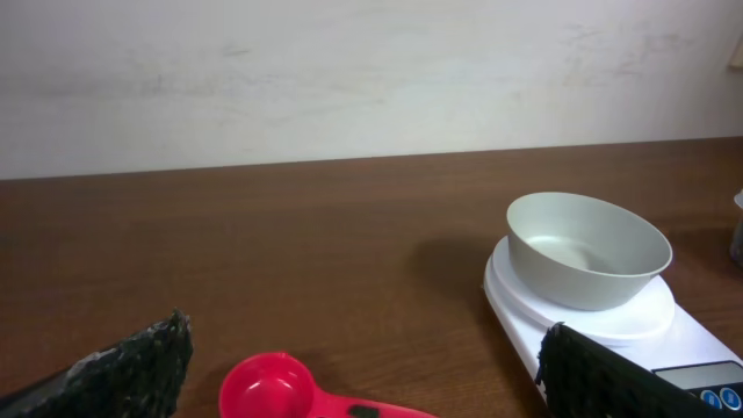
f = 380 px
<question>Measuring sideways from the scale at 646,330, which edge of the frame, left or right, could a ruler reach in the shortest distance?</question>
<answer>Right.</answer>
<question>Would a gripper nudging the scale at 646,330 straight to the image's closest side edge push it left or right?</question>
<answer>Right.</answer>
